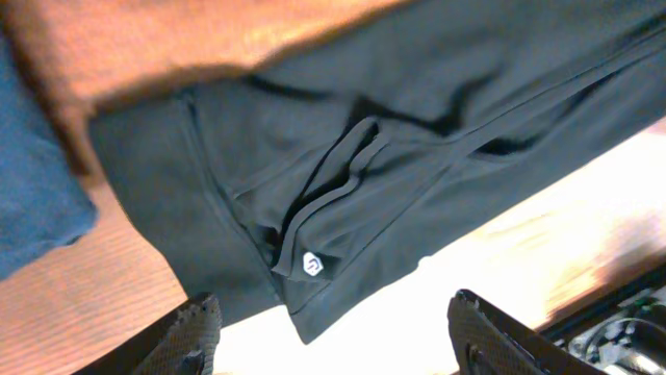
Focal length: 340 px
depth reading for point (646,136) ... 36.8 centimetres
point (191,176) depth from viewpoint ... 24.8 centimetres
farther from camera (point (617,260) vs point (341,323)) ... Point (617,260)
point (266,322) distance to camera ... 30.8 centimetres
camera range to point (189,354) ... 8.2 centimetres
estimated depth of point (21,252) ... 18.1 centimetres
